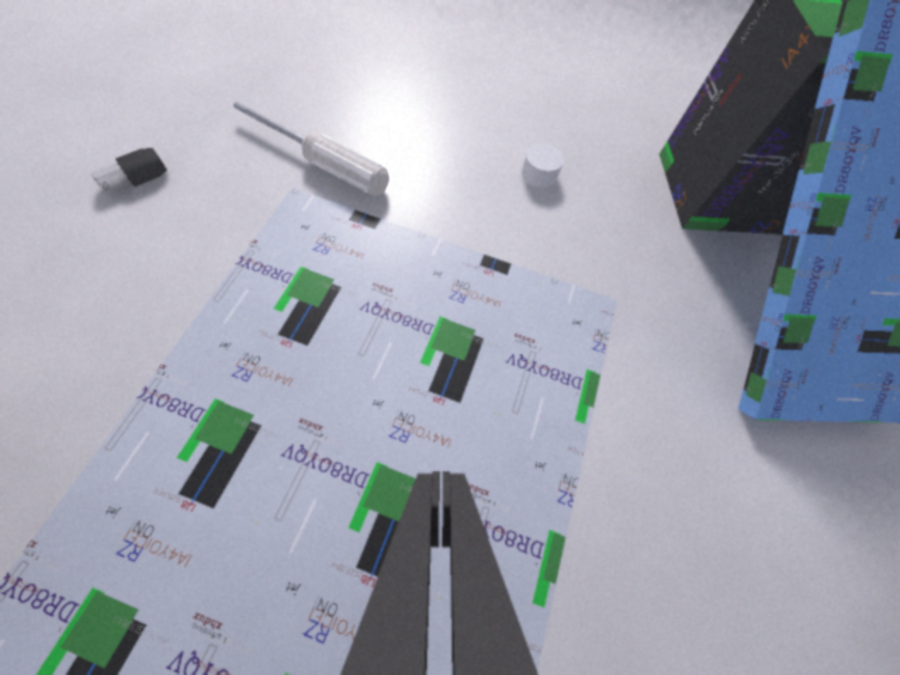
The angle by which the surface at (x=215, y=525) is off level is 0°.
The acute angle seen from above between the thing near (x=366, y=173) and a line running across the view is 31°.
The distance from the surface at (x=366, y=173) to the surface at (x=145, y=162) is 12.9 centimetres.
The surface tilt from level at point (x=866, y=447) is 0°.
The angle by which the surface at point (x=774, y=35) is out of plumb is 0°.
